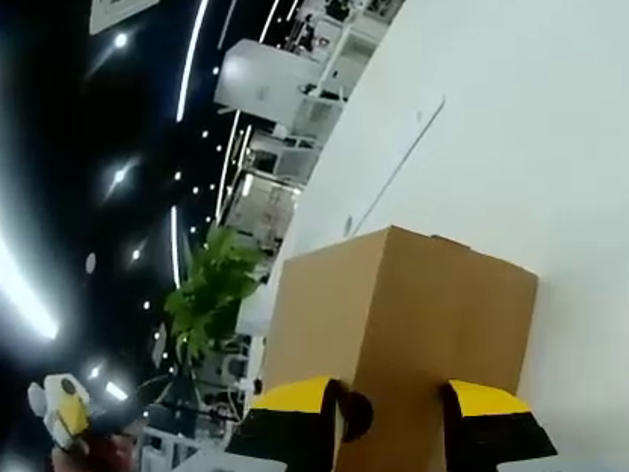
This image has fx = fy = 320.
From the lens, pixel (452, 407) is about 0.1 m away.
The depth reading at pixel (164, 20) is 3.0 m.
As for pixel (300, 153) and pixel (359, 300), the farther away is pixel (300, 153).
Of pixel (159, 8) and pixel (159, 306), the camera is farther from pixel (159, 306).
